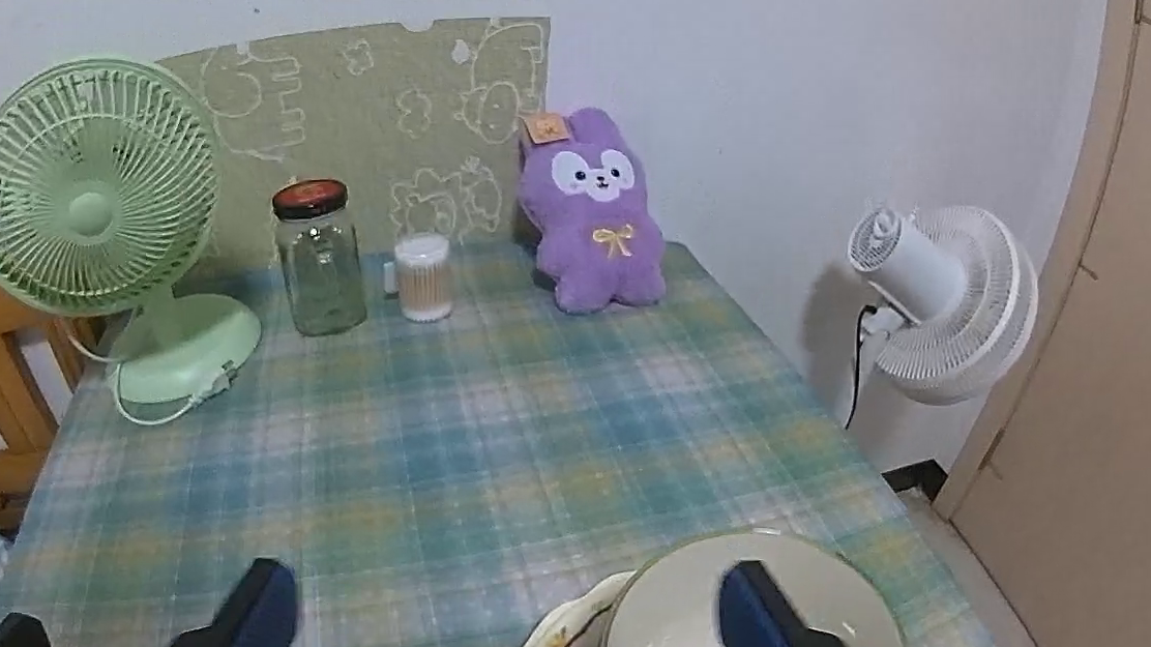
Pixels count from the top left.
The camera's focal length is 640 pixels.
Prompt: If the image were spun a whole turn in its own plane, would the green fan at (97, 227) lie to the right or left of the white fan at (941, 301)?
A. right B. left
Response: B. left

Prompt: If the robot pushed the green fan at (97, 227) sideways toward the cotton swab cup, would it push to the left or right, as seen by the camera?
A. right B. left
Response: A. right

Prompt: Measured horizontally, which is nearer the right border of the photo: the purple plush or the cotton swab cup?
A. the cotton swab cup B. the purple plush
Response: B. the purple plush

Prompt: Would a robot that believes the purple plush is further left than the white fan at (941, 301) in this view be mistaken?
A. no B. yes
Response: A. no

